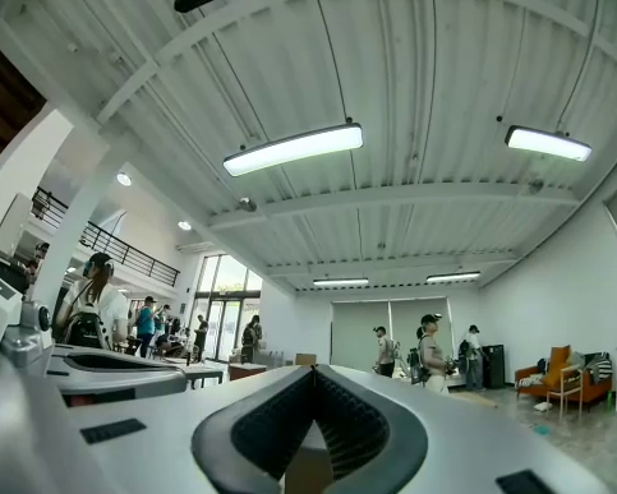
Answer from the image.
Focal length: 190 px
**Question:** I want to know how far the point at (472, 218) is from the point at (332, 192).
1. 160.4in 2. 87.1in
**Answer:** 2

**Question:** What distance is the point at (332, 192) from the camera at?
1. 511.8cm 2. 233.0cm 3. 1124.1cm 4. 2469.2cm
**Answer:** 2

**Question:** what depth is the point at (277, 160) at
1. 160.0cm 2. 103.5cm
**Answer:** 1

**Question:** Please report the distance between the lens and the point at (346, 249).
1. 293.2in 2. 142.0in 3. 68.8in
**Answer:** 2

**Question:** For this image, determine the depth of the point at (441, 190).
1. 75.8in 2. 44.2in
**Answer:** 1

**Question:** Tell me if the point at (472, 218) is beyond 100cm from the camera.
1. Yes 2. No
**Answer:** 1

